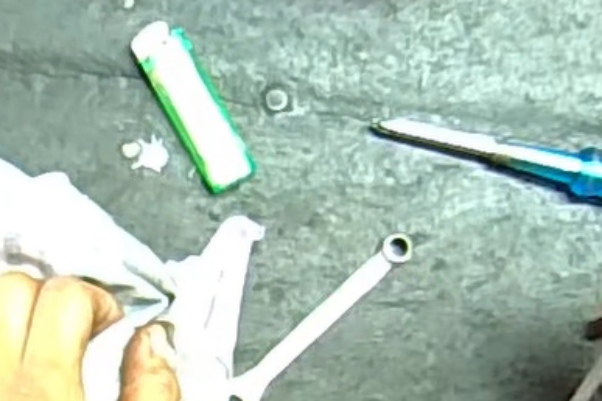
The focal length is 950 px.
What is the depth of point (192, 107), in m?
0.423
